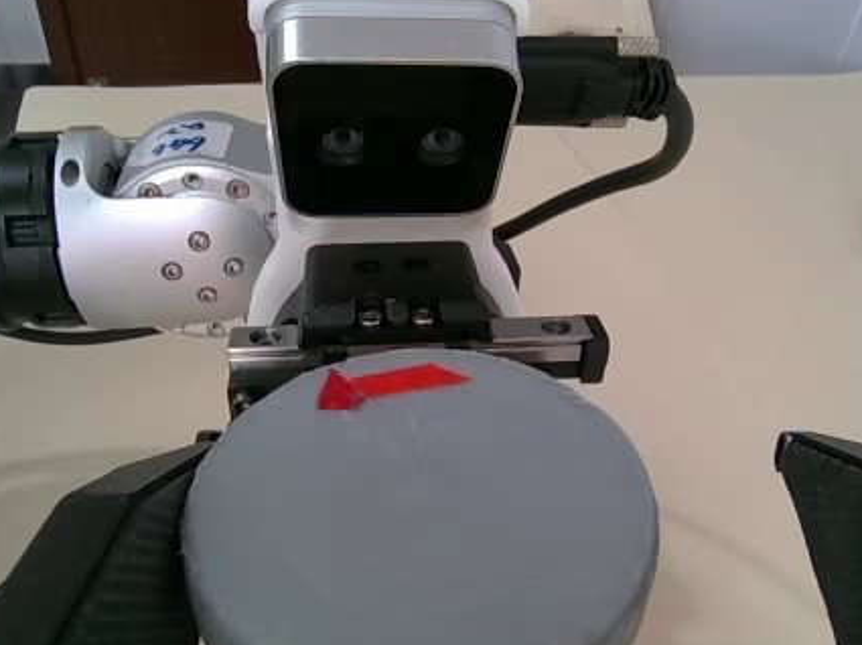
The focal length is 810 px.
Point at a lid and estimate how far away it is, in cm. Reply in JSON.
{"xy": [422, 566], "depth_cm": 7.1}
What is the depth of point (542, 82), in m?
0.15
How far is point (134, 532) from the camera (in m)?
0.07
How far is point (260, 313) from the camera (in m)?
0.18
